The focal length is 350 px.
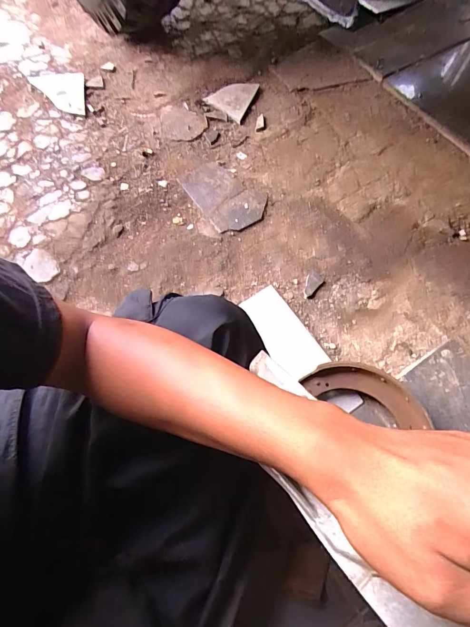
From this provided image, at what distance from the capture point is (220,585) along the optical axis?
14.79 inches

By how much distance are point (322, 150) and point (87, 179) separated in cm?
52.9

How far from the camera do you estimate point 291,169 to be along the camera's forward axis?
81.4 centimetres

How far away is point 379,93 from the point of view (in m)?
0.86

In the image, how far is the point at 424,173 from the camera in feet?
2.58

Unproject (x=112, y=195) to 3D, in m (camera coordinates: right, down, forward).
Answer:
(-0.259, -0.251, 0.753)

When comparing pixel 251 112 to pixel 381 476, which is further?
pixel 251 112

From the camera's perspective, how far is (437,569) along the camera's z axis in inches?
6.23

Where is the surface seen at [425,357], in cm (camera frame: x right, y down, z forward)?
(32.9, 7.7, 61.3)

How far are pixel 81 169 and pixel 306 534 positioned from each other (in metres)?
0.81

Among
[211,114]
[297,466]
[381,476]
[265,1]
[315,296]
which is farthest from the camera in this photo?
[265,1]

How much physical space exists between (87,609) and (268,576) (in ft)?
0.75

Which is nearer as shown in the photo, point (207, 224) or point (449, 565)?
point (449, 565)

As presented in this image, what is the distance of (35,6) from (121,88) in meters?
0.43

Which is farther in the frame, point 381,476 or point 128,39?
point 128,39

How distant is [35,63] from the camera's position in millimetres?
878

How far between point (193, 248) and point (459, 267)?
0.52 metres

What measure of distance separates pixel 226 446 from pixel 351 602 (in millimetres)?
412

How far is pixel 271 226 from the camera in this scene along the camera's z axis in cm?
75.2

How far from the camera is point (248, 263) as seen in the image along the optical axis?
2.337ft

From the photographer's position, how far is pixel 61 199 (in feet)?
2.40

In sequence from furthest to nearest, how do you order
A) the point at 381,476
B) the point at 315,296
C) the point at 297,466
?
the point at 315,296
the point at 297,466
the point at 381,476

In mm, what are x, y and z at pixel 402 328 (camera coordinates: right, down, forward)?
(304, 26, 645)
